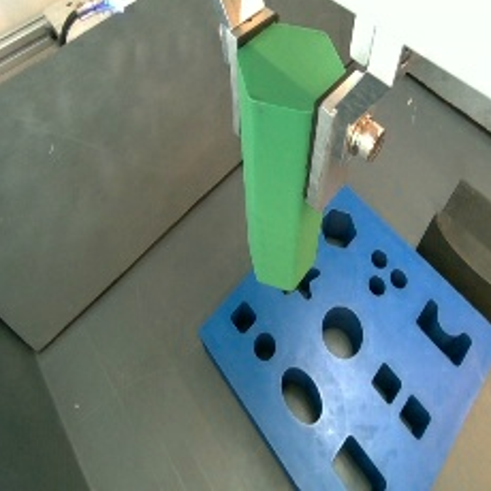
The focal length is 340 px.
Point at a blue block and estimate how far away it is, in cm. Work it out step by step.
Pixel: (385, 410)
Endpoints: (271, 450), (443, 278)
Size in pixels = sqrt((443 - 271)^2 + (450 - 278)^2) = 243 px
True size ≈ 23.3 cm
Distance = focal length * true size / size in pixels = 340 * 23.3 / 243 = 32.6 cm
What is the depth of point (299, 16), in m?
0.527
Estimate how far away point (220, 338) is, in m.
0.349
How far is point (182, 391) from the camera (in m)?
0.374
